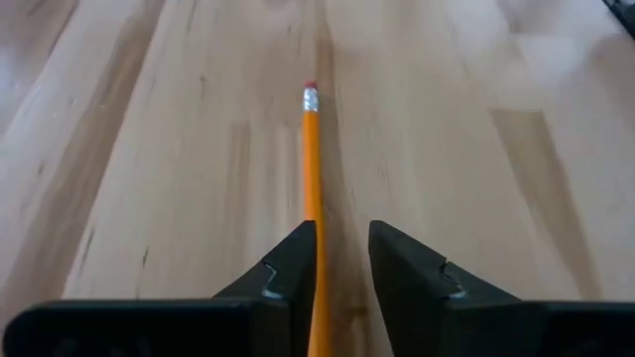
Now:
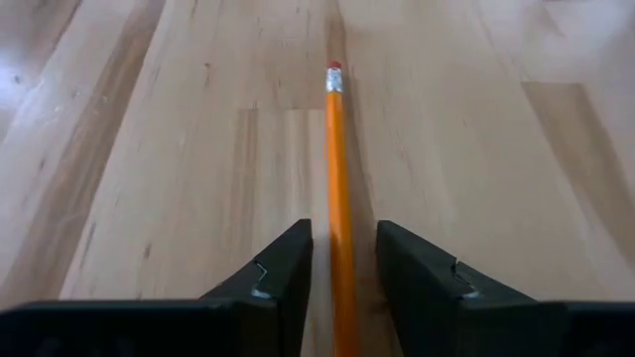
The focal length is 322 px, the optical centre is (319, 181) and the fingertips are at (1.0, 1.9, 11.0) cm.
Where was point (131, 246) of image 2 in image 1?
[129, 250]
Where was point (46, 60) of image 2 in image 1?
[43, 66]
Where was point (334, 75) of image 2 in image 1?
[311, 95]
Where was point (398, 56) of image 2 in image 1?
[380, 77]
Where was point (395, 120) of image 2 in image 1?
[375, 138]
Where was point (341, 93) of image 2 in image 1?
[317, 113]
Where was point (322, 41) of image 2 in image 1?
[312, 60]
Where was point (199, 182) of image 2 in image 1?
[195, 192]
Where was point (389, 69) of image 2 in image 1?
[372, 90]
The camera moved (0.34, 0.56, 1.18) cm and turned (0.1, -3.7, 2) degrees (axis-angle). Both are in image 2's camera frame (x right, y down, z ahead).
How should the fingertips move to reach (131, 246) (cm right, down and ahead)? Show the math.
Same point in image 1: (129, 250)
Lens distortion: small
With the camera's turn undone = (129, 250) rotated by (-0.1, 3.7, -2) degrees = (158, 254)
Shift in x = 158 − 131 = 27 px
Pixels from centre = 158 − 319 = -161 px
Depth = (focal length × move right − pixels from centre × move ahead) ÷ shift = (322 × 0.34 − (-161) × 1.18) ÷ 27 = (109.48 − (-189.98)) ÷ 27 = 299.46 ÷ 27 = 11.1 cm
Right of the camera = (x − centre x) × depth ÷ focal length = (131 − 319) × 11.1 ÷ 322 = -6.5 cm
Down from the camera = (y − centre y) × depth ÷ focal length = (246 − 181) × 11.1 ÷ 322 = 2.2 cm
Offset = (right, down, depth) − fingertips = (-6.5, 2.2, 11.1) − (1.0, 1.9, 11.0) = (-7.5, 0.3, 0.1) cm
Between the fingers? no
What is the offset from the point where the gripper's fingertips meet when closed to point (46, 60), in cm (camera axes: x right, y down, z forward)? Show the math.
Same point in image 1: (43, 66)
Lens distortion: small
With the camera's turn undone = (43, 66) rotated by (-0.1, 3.7, -2) degrees = (74, 81)
Shift in x = 74 − 46 = 28 px
Pixels from centre = 74 − 319 = -245 px
Depth = (focal length × move right − pixels from centre × move ahead) ÷ shift = (322 × 0.34 − (-245) × 1.18) ÷ 28 = (109.48 − (-289.1)) ÷ 28 = 398.58 ÷ 28 = 14.2 cm
Right of the camera ≈ -12.2 cm
Down from the camera ≈ -5.4 cm
Offset = (right, down, depth) − fingertips = (-12.2, -5.4, 14.2) − (1.0, 1.9, 11.0) = (-13.2, -7.3, 3.2) cm
Between the fingers? no
